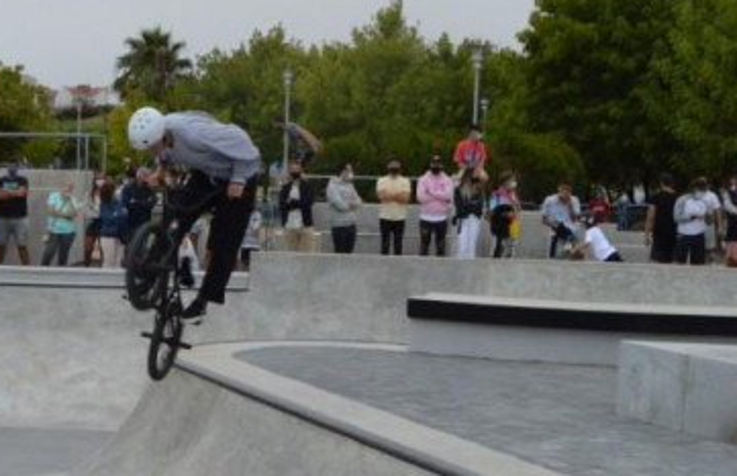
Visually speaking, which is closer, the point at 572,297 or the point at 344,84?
the point at 572,297

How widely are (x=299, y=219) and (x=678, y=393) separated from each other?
16.1m

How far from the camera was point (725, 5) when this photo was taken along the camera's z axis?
168 ft

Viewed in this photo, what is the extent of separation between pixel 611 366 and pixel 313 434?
5175 millimetres

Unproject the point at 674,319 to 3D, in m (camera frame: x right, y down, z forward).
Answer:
(2.41, 0.65, 12.88)

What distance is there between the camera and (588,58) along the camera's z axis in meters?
58.8

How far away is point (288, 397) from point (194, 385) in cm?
185

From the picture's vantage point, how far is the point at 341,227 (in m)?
25.0

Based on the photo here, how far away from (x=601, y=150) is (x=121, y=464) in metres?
49.0

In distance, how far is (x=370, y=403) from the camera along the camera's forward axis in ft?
34.8

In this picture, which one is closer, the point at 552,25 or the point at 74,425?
the point at 74,425

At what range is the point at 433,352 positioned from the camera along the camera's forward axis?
14.1 m

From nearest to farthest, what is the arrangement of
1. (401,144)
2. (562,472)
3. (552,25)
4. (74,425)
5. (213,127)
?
(562,472) < (213,127) < (74,425) < (552,25) < (401,144)

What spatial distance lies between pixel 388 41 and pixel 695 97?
2994 centimetres

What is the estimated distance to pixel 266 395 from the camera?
9.99 meters

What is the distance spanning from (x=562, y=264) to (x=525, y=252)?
802cm

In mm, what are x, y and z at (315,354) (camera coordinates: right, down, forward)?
(-469, 1024, 13816)

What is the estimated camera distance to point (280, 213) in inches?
1105

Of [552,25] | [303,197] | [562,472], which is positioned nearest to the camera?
[562,472]

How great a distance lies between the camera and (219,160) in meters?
9.81

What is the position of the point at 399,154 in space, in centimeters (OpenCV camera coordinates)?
(118, -333, 6303)

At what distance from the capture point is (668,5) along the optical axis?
5844 cm
